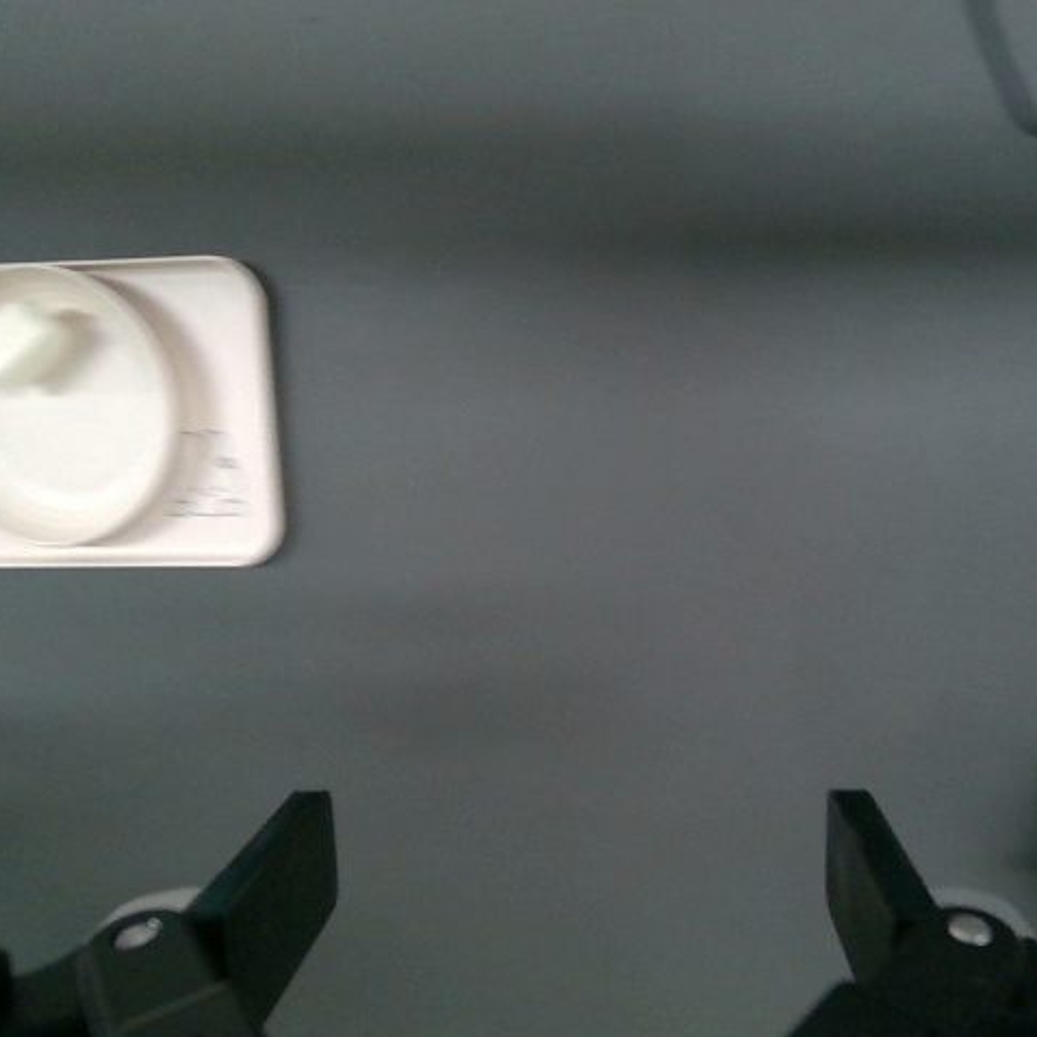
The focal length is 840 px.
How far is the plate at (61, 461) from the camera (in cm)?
61.5
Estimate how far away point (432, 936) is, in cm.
65.6
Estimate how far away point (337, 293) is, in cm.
59.2
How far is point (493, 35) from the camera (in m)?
0.56
